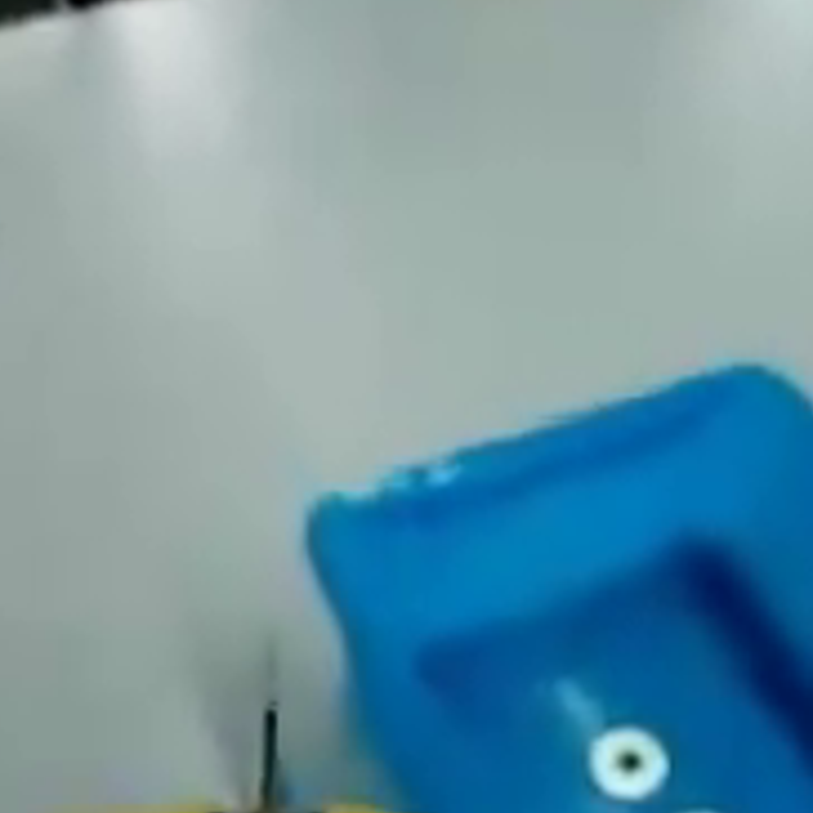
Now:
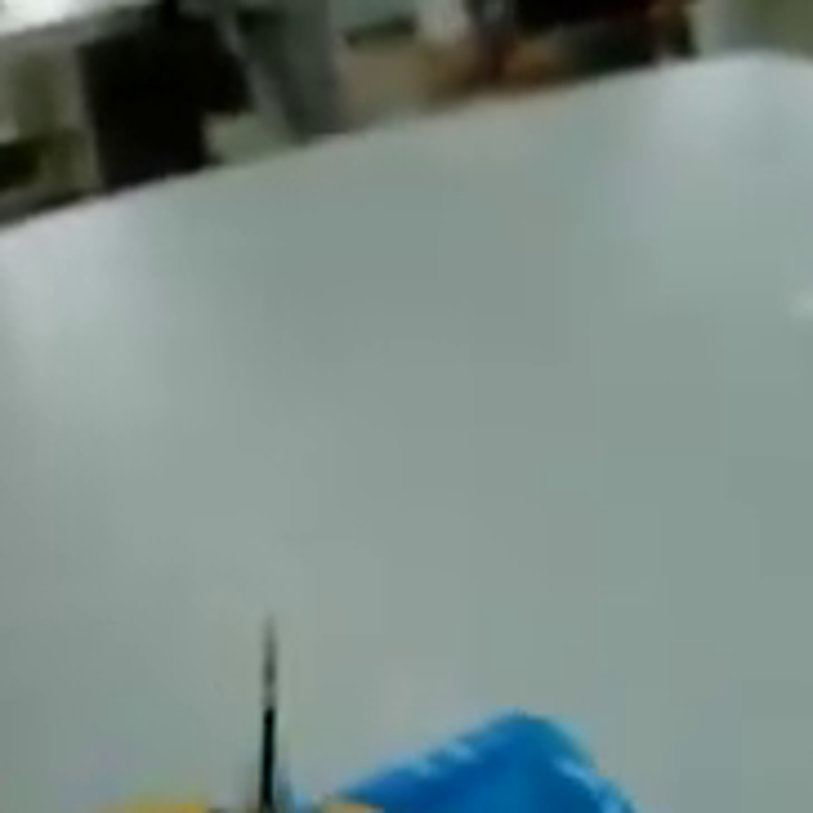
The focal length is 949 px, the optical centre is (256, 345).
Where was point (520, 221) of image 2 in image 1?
[663, 34]
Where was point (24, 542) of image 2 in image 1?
[196, 247]
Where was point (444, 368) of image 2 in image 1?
[599, 141]
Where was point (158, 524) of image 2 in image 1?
[332, 239]
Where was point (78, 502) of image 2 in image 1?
[249, 217]
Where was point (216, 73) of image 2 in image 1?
out of view
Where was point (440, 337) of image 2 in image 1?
[593, 116]
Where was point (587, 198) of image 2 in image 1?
[725, 26]
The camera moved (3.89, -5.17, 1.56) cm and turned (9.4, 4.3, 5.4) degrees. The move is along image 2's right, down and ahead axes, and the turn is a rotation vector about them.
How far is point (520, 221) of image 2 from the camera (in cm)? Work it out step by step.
Same point in image 1: (663, 34)
Lens distortion: too large to triangulate
Depth by eye ≈ 58.8 cm
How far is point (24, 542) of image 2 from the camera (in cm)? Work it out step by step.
Same point in image 1: (196, 247)
Lens distortion: too large to triangulate
Depth by eye ≈ 36.1 cm
